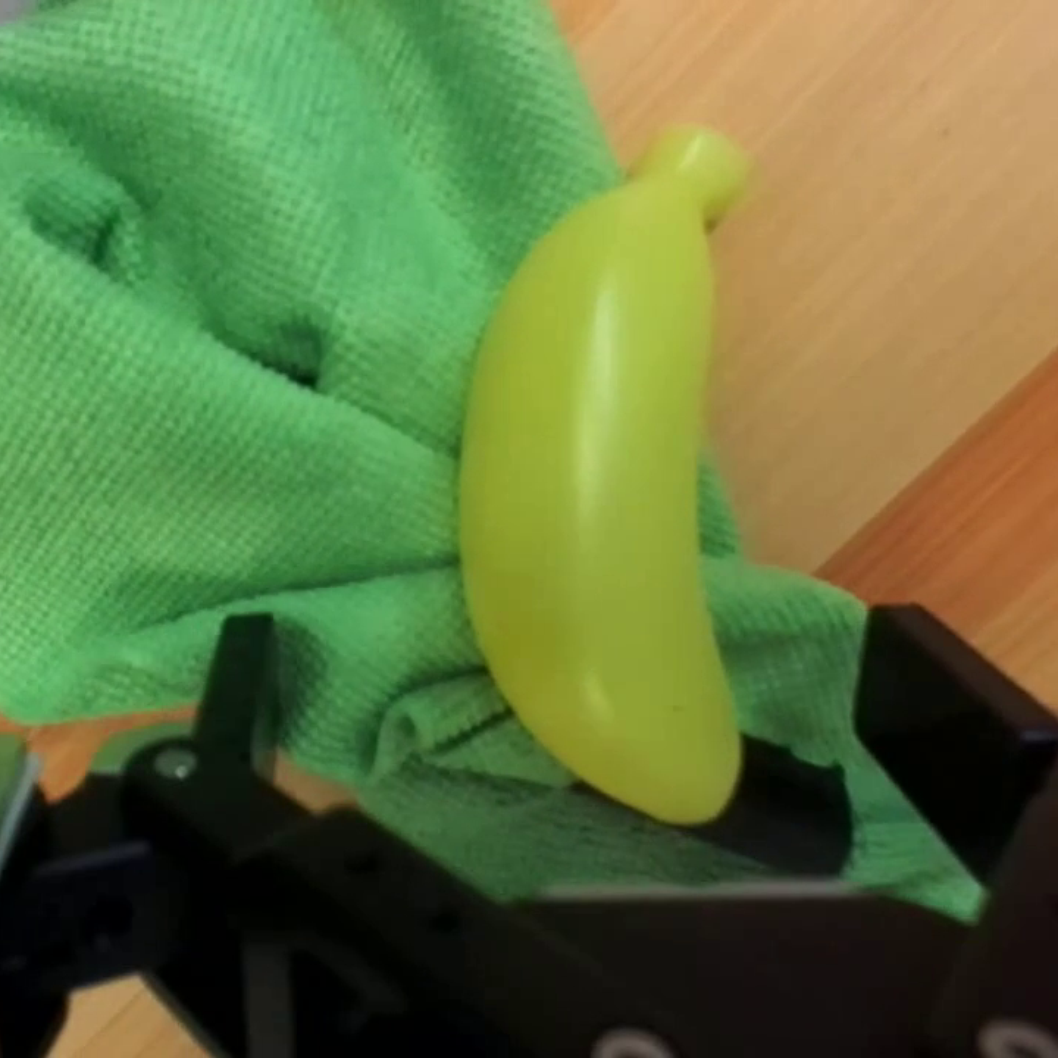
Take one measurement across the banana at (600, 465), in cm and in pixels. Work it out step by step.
True span ≈ 8.2 cm
Opposite edges: (598, 790), (603, 192)
Apparent span = √((603 − 598)² + (790 − 192)²) = 598 px
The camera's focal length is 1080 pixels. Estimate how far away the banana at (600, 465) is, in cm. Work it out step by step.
Distance = focal length × true span / apparent span = 1080 × 8.2 / 598 = 14.8 cm
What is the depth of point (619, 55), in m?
0.156
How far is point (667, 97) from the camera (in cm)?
15.7
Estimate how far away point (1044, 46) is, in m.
0.156
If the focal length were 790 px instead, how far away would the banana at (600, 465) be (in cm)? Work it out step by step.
Distance = focal length × true span / apparent span = 790 × 8.2 / 598 = 10.8 cm
